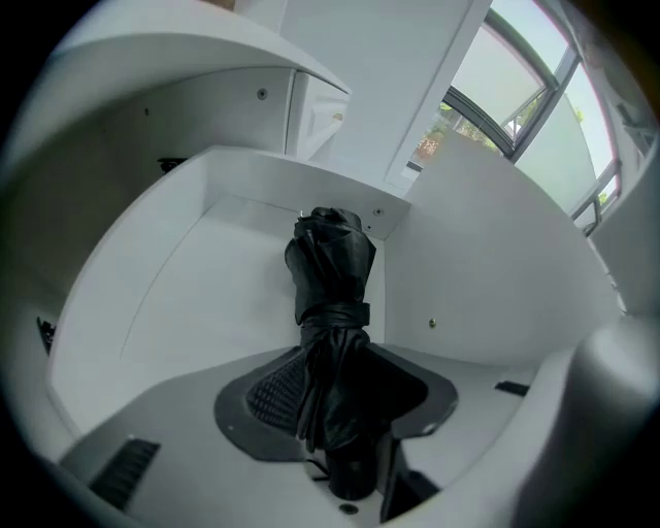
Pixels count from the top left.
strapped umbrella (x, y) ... (x=331, y=300)
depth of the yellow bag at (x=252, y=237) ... Not found
